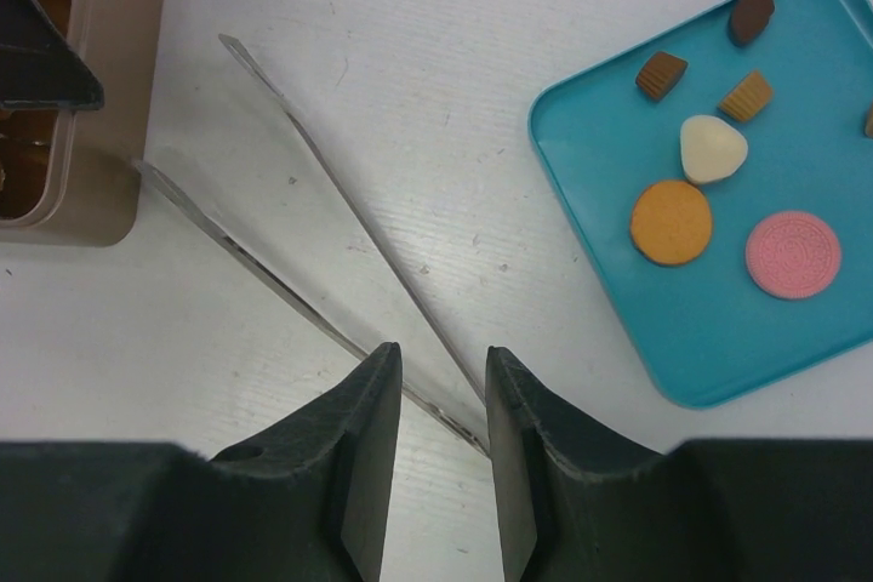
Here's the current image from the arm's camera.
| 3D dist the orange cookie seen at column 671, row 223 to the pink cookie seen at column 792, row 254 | 6.2 centimeters |
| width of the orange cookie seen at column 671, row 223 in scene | 4.0 centimeters |
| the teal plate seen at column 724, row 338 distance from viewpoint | 26.9 centimeters |
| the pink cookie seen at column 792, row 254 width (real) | 4.5 centimeters |
